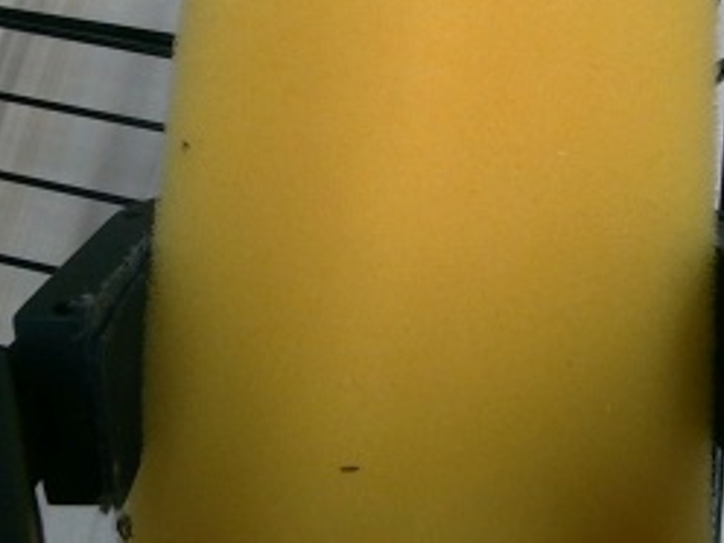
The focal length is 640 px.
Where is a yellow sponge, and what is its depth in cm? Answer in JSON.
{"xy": [430, 378], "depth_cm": 7.1}
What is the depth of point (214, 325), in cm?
7.4
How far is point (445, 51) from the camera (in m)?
0.07
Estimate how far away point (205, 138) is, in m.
0.07
